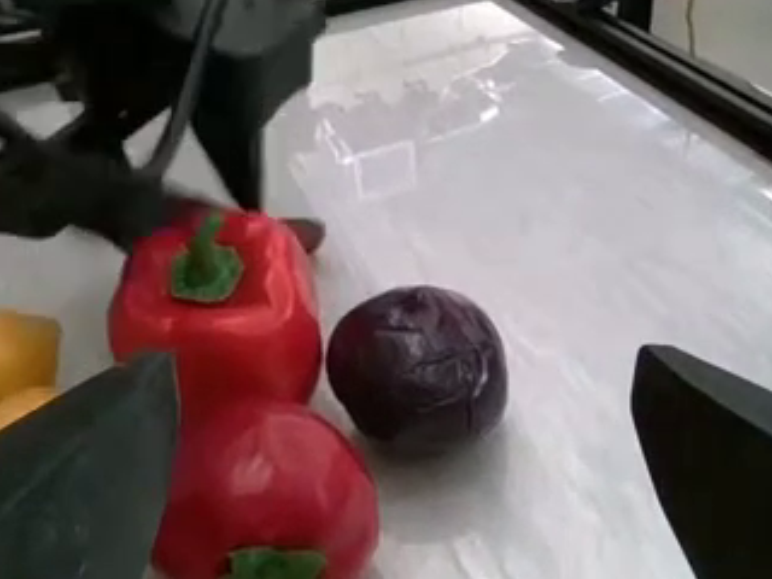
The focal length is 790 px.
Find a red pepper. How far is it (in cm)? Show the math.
Position in the image: (215, 293)
Endpoints: (109, 335), (315, 296)
Span in the image = √((315 - 109)² + (335 - 296)²) = 210 px
Physical span ≈ 7.2 cm
Distance = focal length · physical span / span in the image = 790 · 7.2 / 210 = 27.1 cm
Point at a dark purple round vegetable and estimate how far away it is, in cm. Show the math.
Position in the image: (413, 353)
Endpoints: (326, 370), (505, 370)
Span in the image = 505 - 326 = 179 px
Physical span ≈ 6.1 cm
Distance = focal length · physical span / span in the image = 790 · 6.1 / 179 = 26.9 cm
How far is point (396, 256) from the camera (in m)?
0.385
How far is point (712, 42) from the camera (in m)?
2.308
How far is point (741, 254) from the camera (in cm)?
35.4
